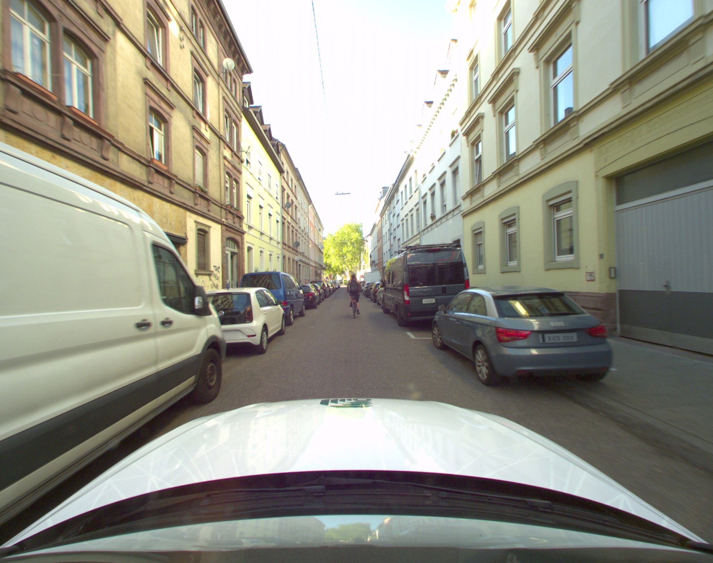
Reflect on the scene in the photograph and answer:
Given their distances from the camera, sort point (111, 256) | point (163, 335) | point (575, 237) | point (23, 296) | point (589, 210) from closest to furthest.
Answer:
point (23, 296) → point (111, 256) → point (163, 335) → point (589, 210) → point (575, 237)

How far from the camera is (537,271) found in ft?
32.0

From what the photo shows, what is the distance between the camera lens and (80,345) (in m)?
2.04

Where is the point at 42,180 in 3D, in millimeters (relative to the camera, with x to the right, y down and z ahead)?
(-2017, -639, 1919)

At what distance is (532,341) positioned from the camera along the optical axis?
435 centimetres

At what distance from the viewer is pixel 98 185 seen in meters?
2.42

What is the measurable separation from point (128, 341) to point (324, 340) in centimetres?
568

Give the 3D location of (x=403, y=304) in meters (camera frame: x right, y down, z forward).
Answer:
(1.39, 0.68, 9.57)

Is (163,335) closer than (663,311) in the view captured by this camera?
Yes

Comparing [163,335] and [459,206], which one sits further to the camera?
[459,206]

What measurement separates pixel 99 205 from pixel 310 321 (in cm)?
1006

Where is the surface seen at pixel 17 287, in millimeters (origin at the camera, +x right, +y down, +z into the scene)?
(-1908, 32, 1681)

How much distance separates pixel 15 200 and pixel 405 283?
8535 millimetres

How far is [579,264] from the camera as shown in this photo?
26.1 ft

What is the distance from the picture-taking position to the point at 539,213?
9.54 meters

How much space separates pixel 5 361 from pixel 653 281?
896 cm

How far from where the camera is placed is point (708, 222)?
539 cm

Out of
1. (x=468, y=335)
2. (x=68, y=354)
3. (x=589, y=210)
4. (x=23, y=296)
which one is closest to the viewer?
(x=23, y=296)

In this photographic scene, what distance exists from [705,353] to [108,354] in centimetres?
837

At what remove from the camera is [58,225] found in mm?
1982

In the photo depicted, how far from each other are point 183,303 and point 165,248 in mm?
799

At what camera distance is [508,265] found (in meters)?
11.5

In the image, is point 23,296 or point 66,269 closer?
point 23,296
